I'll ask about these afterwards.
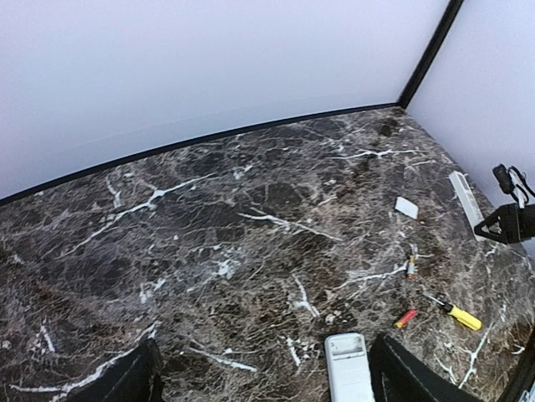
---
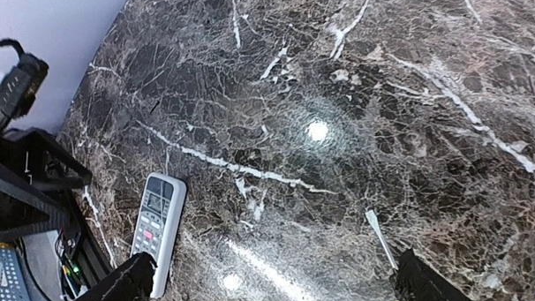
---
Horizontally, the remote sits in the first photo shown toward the right.
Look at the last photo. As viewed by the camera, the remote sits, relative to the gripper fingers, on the left.
